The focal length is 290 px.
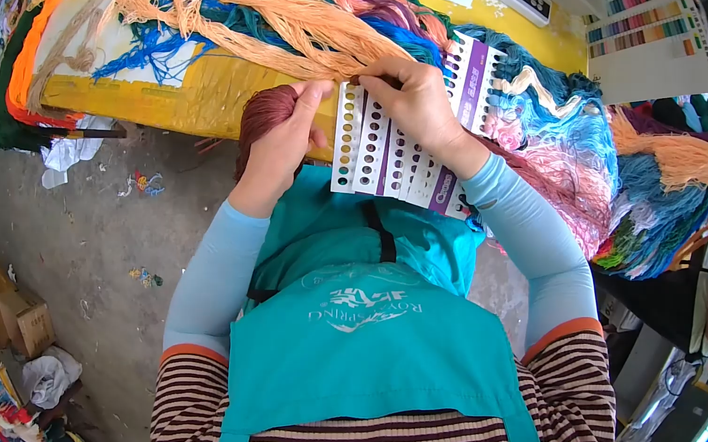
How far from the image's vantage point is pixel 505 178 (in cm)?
27.9

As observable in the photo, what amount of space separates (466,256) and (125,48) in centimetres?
68.7

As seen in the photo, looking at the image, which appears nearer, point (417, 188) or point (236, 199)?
point (236, 199)

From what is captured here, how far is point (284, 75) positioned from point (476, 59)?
25.8 cm

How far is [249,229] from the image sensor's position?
0.974 feet

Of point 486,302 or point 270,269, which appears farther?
point 486,302

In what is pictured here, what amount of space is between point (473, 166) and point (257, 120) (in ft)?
0.735

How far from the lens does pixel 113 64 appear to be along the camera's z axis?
279 millimetres

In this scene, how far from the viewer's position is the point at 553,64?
0.364m

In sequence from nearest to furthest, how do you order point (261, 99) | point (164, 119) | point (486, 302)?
point (261, 99) < point (164, 119) < point (486, 302)

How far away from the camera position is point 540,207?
0.273m

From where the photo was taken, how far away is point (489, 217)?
0.310 metres

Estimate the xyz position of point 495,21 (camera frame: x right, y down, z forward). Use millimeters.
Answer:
(236, -311, 344)

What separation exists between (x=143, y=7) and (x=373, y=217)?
545 millimetres

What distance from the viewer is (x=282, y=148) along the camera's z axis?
0.868ft

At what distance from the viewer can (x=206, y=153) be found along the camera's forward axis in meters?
0.949

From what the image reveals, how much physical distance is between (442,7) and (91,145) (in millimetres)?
1302

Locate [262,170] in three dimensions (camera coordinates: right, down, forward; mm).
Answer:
(-86, -48, 263)

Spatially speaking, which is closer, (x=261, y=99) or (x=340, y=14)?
(x=261, y=99)

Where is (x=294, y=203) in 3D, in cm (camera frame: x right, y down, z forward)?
(-10.3, -2.9, 50.2)

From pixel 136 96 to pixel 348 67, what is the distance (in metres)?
0.305

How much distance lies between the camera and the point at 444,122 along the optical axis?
0.277 metres

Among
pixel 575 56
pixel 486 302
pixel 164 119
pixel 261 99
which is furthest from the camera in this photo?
pixel 486 302
